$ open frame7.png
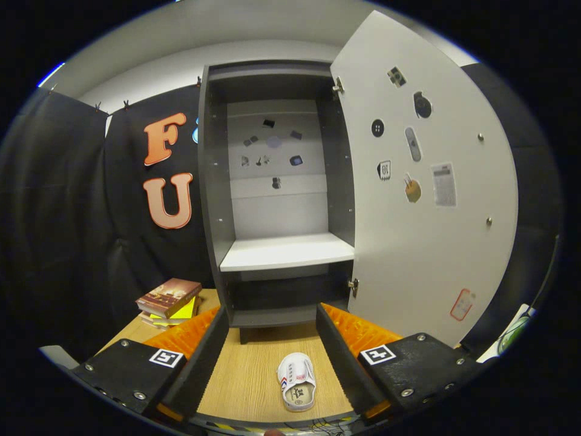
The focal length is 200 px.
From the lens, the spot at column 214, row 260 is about 41 centimeters away.
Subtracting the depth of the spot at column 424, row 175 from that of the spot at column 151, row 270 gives 59 centimeters.
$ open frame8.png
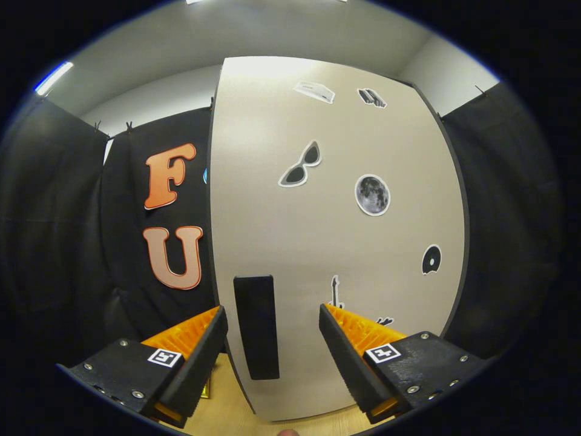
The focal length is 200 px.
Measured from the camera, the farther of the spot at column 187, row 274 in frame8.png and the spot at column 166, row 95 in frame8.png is the spot at column 166, row 95 in frame8.png.
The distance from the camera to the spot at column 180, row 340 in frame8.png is 8 centimeters.
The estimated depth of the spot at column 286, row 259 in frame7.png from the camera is 45 centimeters.
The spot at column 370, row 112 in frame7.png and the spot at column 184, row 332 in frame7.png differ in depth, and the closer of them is the spot at column 184, row 332 in frame7.png.
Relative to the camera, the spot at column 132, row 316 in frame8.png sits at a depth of 59 centimeters.
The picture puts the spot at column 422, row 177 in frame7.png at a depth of 22 centimeters.
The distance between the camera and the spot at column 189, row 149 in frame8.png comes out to 74 centimeters.
